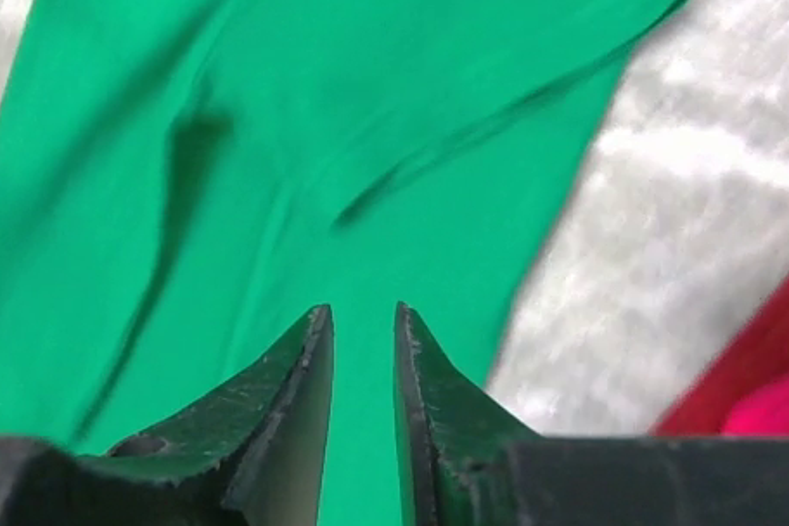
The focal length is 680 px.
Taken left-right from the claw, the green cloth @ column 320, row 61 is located 0.9 inches left.
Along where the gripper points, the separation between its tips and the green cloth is 5.9 inches.
